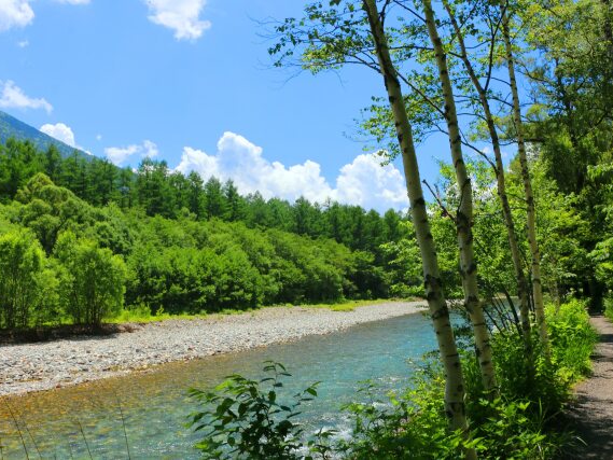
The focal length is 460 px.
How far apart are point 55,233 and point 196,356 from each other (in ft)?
106

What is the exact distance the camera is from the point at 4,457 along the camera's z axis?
365 inches

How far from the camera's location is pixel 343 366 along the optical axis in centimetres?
1825

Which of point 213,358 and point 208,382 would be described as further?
point 213,358

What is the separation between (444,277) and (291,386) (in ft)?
24.9

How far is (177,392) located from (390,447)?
12785mm

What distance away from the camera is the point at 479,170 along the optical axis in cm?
966

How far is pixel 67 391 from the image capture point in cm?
1516

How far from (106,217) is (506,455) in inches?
2151

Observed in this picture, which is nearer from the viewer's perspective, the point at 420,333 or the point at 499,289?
the point at 499,289

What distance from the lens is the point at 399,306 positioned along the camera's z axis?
62.4 meters

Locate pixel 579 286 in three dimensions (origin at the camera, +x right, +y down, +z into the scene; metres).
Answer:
(18.53, 3.81, 31.07)

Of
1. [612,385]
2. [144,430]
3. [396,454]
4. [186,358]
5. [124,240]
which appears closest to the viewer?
[396,454]

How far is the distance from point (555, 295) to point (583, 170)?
1119 centimetres

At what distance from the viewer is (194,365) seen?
19.8 metres

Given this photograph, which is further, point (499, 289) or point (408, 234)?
point (408, 234)

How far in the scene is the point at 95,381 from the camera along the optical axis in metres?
16.6

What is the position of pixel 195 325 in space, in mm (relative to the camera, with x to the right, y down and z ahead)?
(-8431, 7305, 35583)

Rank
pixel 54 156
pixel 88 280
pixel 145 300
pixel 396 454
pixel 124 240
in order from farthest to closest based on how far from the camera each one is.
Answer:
pixel 54 156, pixel 124 240, pixel 145 300, pixel 88 280, pixel 396 454

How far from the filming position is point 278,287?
57581 millimetres

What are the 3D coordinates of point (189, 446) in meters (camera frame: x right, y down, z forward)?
(-2.41, 4.45, 9.61)

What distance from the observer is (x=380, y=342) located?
2579cm

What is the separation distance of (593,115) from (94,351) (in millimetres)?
21644
